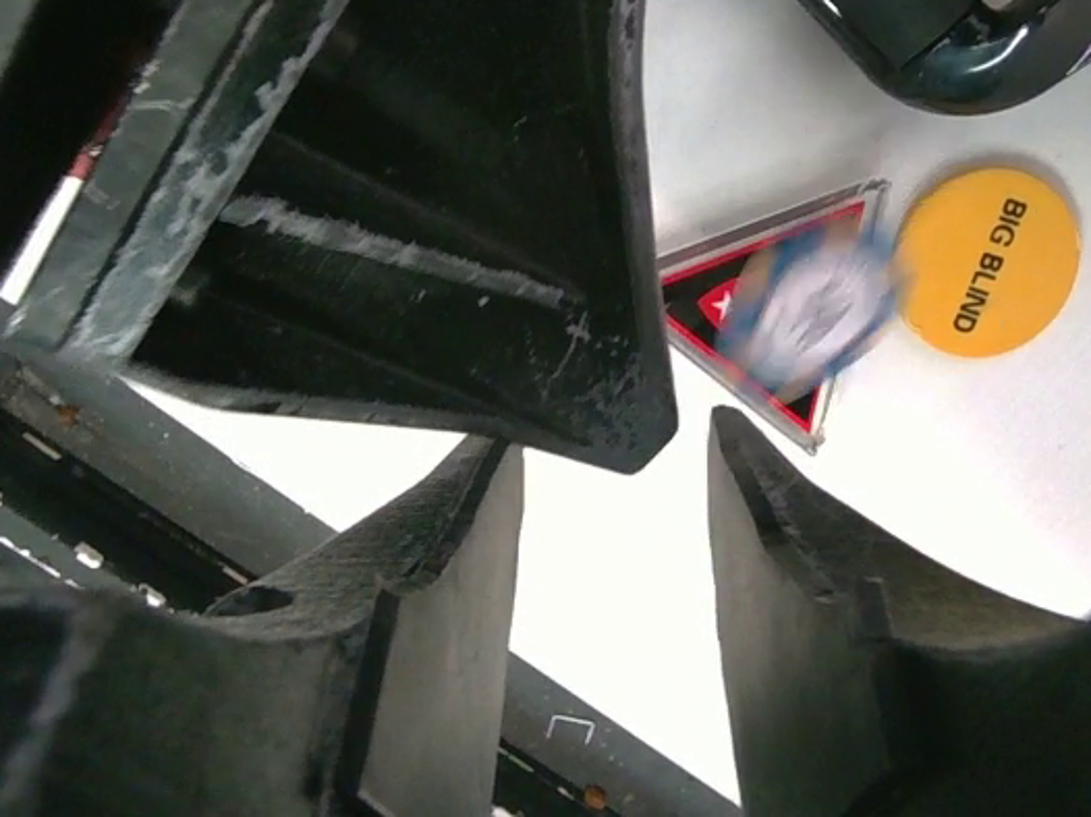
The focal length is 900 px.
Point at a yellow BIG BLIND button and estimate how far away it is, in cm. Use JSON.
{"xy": [988, 237], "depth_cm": 21.7}
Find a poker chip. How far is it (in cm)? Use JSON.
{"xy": [816, 289], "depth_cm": 21.4}
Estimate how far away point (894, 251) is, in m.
0.217
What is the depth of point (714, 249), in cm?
20.7
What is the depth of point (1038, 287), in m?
0.222
